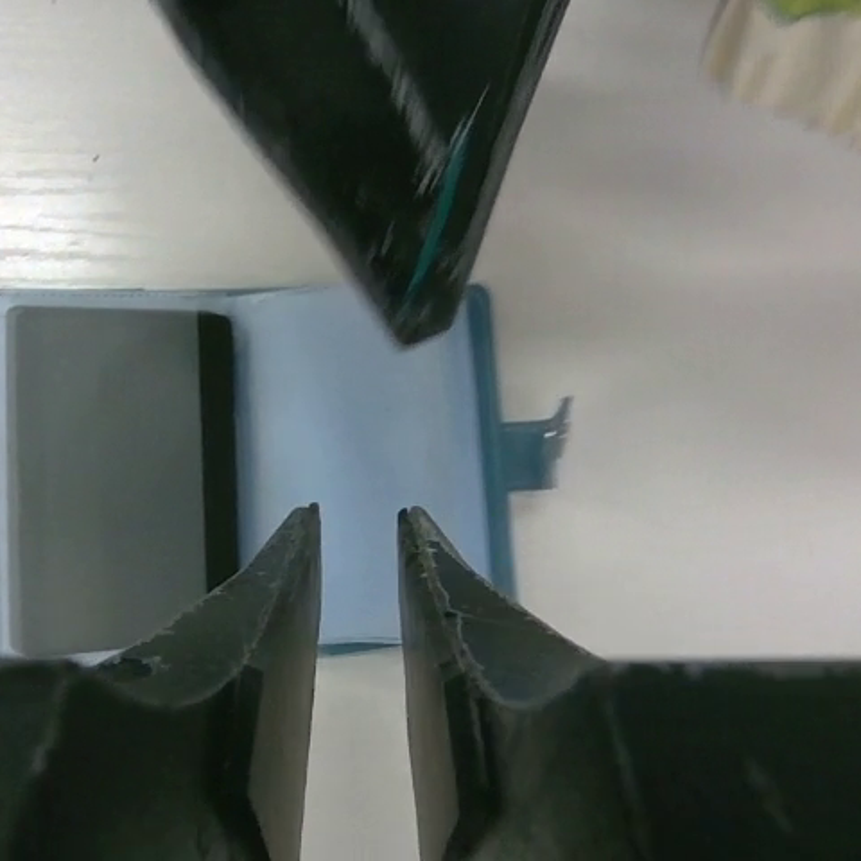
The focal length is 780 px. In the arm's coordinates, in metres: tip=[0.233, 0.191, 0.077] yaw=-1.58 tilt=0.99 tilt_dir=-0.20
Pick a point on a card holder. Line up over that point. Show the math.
Card holder: pixel (377, 434)
Spot straight below the gripper: (291, 511)
Gap right in the picture ≈ 0.026 m
Gap up in the picture ≈ 0.022 m
Picture right, in the arm's axes = (cos(yaw), sin(yaw)) = (cos(-1.58), sin(-1.58)) = (-0.009, -1.000)
Picture up, in the arm's axes = (-sin(yaw), cos(yaw)) = (1.000, -0.009)
Move = gap right × picture right + gap up × picture up = 0.026 × (-0.009, -1.000) + 0.022 × (1.000, -0.009) = (0.022, -0.026) m
Goal = tip + move = (0.233, 0.191) + (0.022, -0.026) = (0.255, 0.165) m
Distance to move = √(0.022² + (-0.026)²) = 0.034 m
Lined up to begin with (within 0.02 m)? 0.034 ≥ 0.02, so no
